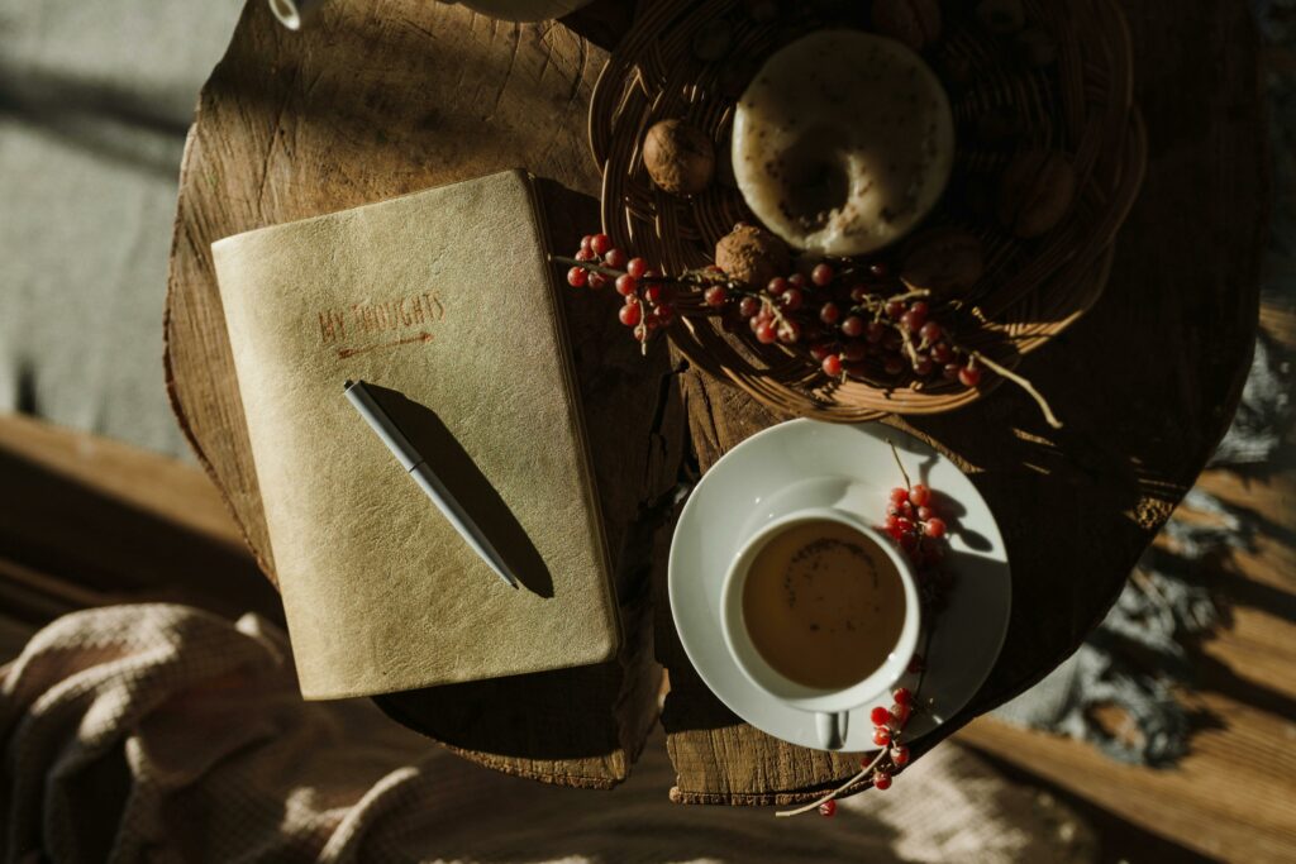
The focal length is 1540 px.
4.5cm wide hole, the nut located at <1035, 192> pass or not
yes
Let me check the distance from the berry sprig located at <804, 319> to the nut located at <1035, 192>. (in cm) Tell me briefly.
The distance is about 11.0cm.
What's the distance to the silver pen located at <425, 478> from the camera position in cm? Tell me briefly.
Roughly 73.1cm.
How about the beige leather cover located at <457, 409>, does it exceed 8cm across?
yes
How much jaw opening does the white ceramic cup located at <799, 692> require in cm? Tell me briefly.
About 8.3cm, judging by the image.
How far apart, point to point, are the white saucer located at <853, 490> and the beige leather cover located at <457, 409> in cm? Tell me briefly.
I get 19.2cm.
how wide is the white saucer located at <853, 490>, more than 39cm?
no
Can you measure the white ceramic cup located at <799, 692> to the silver pen located at <425, 478> in cm? Tell me briefly.
Estimated: 20.3cm.
